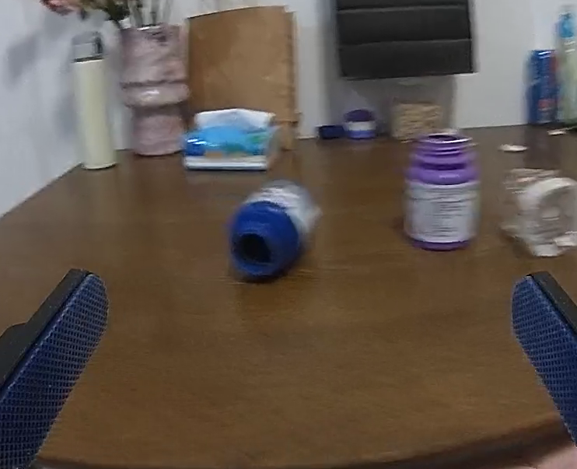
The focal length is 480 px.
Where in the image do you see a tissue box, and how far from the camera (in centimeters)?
(231, 141), 70.9 centimeters

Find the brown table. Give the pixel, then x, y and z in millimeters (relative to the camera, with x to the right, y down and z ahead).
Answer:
[311, 354], at (14, 78, 304)

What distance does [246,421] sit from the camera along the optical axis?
250mm

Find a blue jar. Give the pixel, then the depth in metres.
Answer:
(273, 229), 0.374 metres

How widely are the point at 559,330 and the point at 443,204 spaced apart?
1.083 feet

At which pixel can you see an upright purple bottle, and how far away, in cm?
[441, 190], 39.9 cm

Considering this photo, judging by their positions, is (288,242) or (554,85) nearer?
(288,242)

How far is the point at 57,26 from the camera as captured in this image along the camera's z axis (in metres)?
0.85

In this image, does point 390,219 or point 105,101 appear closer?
point 390,219

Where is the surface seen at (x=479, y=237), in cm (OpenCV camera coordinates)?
(18.4, 0.8, 44.1)

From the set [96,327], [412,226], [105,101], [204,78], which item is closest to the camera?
[96,327]

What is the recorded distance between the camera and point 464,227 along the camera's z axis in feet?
1.35

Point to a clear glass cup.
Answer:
(547, 211)

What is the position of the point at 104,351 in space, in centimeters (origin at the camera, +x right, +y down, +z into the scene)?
(-12.5, 8.5, 30.9)

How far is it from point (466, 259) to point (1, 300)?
40.7 centimetres

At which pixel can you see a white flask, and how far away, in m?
[94, 101], 0.740 m

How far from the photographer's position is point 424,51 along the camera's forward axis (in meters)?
0.76

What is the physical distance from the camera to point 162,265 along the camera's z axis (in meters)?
0.43

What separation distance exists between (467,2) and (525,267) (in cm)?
56.0

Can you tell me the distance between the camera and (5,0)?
2.700ft

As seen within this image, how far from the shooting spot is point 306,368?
0.29m

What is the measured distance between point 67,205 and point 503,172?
1.983ft

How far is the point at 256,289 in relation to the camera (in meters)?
0.39
